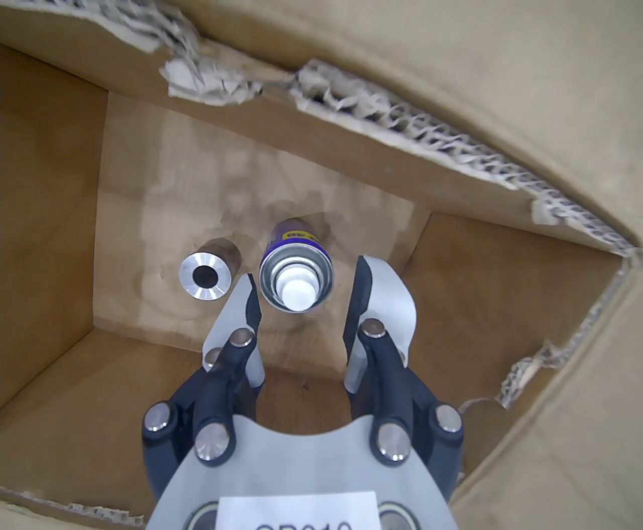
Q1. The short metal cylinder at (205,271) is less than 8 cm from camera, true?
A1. No.

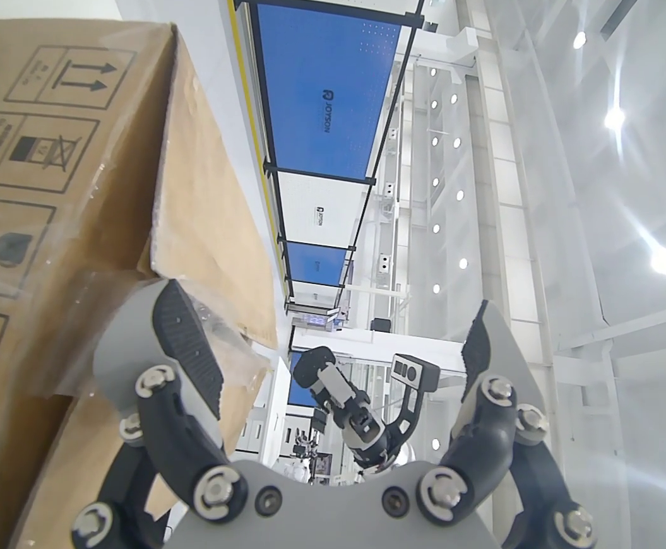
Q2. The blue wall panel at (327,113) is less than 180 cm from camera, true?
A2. No.

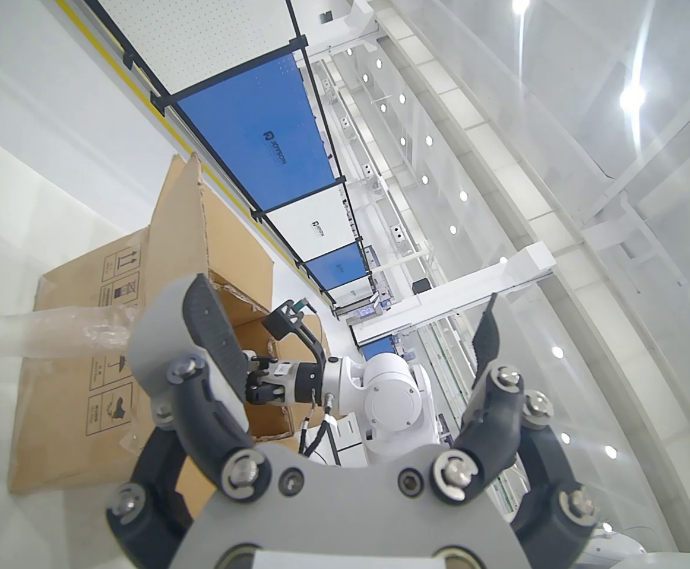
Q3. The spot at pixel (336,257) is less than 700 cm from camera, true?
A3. Yes.

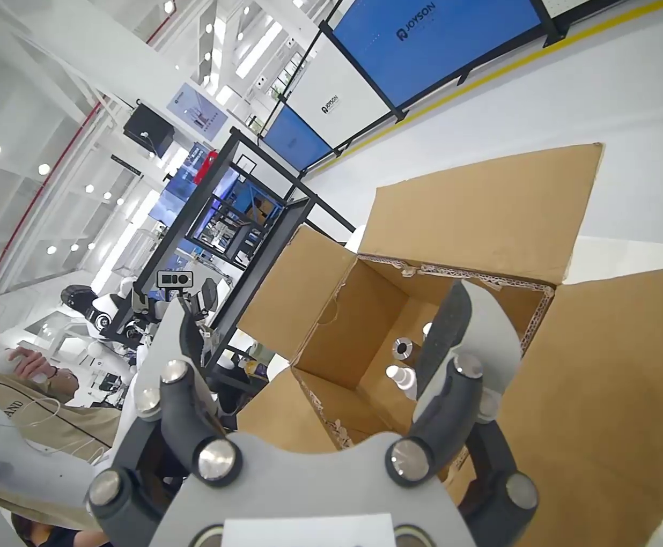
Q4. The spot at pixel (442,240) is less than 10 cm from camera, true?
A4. No.

